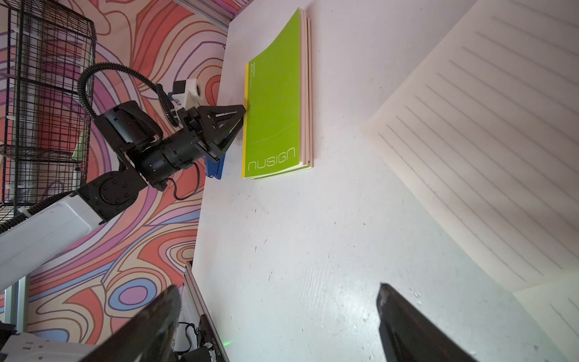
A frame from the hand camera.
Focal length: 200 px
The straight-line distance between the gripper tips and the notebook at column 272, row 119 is twenty-six centimetres.
